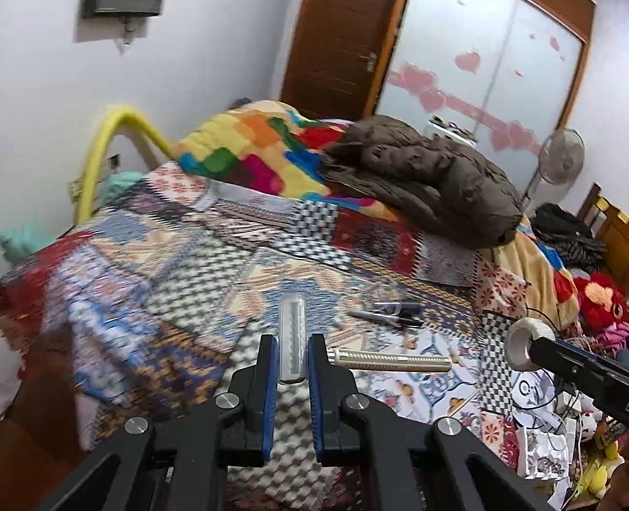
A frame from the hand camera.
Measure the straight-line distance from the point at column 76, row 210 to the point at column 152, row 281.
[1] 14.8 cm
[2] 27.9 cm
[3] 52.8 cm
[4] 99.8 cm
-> 4
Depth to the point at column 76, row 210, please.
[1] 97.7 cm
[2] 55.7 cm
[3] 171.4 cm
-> 1
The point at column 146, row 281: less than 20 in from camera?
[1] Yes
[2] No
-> 1
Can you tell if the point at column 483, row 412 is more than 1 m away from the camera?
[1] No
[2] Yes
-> 1
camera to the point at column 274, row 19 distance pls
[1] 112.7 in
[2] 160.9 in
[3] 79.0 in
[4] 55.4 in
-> 3
